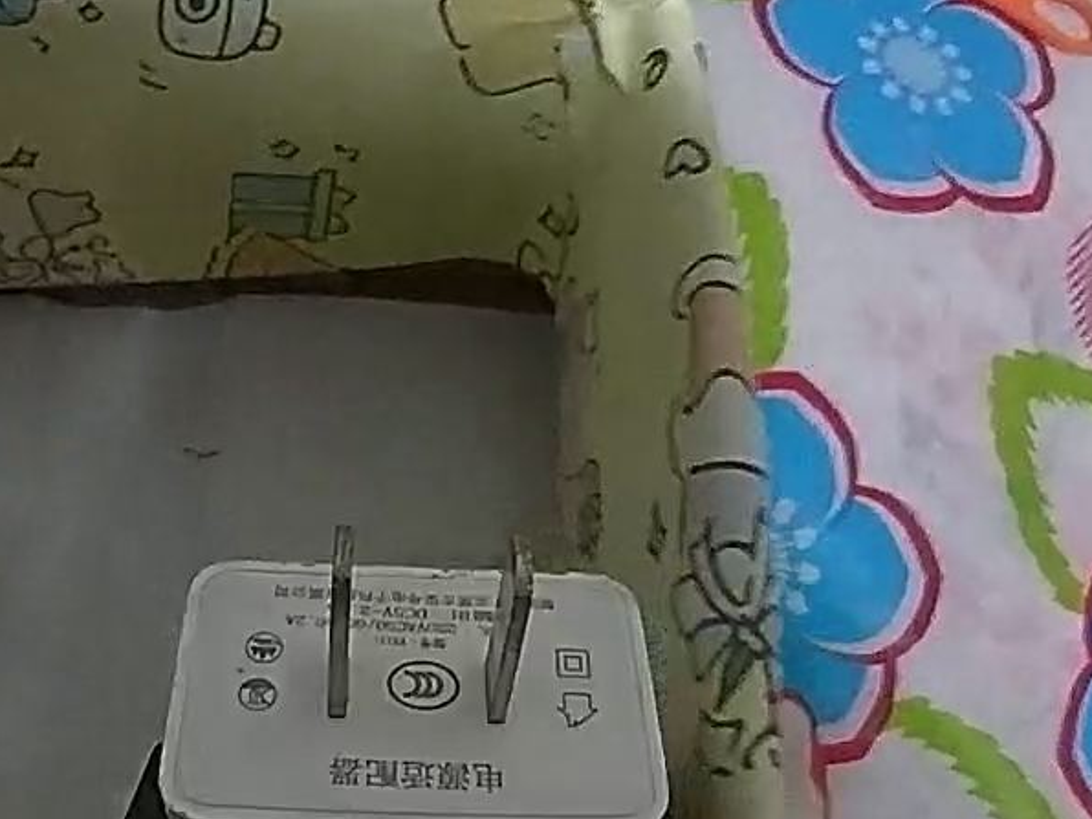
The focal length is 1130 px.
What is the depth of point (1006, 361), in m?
0.23
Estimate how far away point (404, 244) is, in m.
0.20
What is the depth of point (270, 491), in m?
0.22
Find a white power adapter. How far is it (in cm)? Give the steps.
Location: (407, 770)
Edge pixels: (160, 767), (665, 780)
Size in the image = sqrt((665 - 160)^2 + (780 - 767)^2) = 505 px
Actual size ≈ 4.0 cm
Depth = focal length * actual size / size in the image = 1130 * 4.0 / 505 = 9.0 cm
